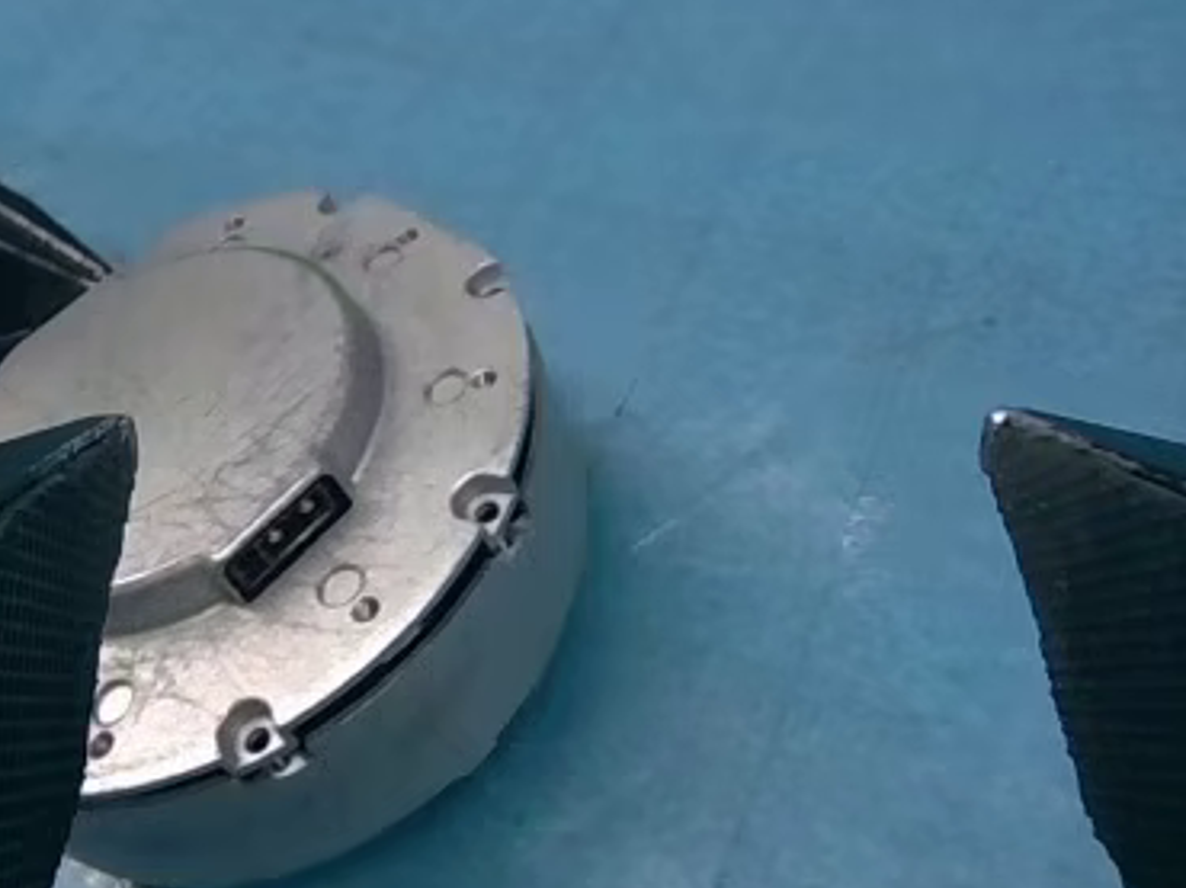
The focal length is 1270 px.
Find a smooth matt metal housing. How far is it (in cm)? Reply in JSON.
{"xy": [402, 729], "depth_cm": 14.0}
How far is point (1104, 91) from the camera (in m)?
0.21
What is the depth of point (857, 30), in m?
0.23
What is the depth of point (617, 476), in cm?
18.9
